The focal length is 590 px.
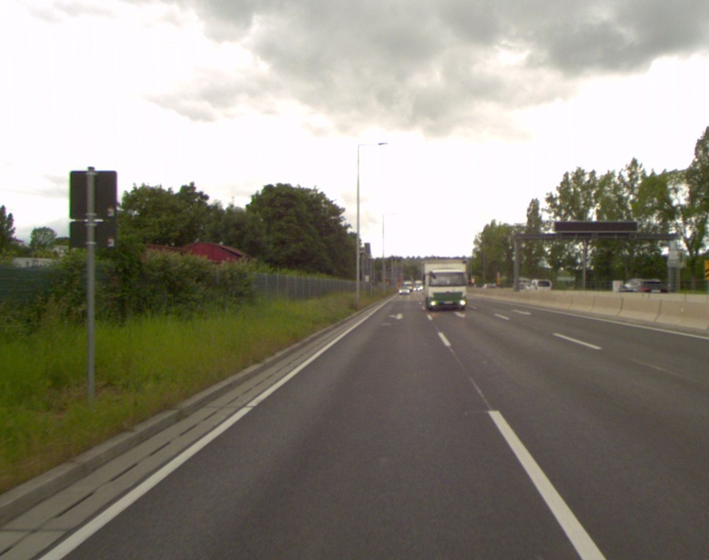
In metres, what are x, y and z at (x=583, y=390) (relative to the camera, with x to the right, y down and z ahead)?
(3.41, 1.63, 8.32)

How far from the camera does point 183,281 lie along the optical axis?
65.7 feet

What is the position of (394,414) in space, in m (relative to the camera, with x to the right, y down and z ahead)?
(0.57, 1.75, 7.60)

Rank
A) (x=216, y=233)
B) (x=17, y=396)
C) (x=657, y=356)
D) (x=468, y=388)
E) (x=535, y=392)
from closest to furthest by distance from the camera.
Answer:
1. (x=17, y=396)
2. (x=535, y=392)
3. (x=468, y=388)
4. (x=657, y=356)
5. (x=216, y=233)

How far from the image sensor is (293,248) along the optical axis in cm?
6562

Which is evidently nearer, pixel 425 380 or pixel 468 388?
pixel 468 388

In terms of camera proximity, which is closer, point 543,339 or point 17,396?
point 17,396

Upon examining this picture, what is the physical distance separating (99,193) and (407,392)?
16.5ft

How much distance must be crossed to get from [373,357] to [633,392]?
687 centimetres

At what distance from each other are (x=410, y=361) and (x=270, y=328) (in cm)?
519

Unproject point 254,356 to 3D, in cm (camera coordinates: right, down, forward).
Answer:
(-189, 154, 1204)

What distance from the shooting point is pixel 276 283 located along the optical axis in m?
32.7

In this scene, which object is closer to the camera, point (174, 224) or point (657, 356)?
point (657, 356)

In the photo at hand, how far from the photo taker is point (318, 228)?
70.9m

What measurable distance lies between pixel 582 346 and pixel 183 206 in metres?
47.9

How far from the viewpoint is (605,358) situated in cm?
1151

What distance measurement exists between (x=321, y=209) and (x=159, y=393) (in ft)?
227

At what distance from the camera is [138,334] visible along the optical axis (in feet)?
44.6

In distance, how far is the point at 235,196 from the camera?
53116 millimetres

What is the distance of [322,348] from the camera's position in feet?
53.8

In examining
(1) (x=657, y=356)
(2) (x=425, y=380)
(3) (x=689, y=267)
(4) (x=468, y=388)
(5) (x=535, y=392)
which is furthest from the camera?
(3) (x=689, y=267)

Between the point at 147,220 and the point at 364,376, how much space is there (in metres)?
49.3

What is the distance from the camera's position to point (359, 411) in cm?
801
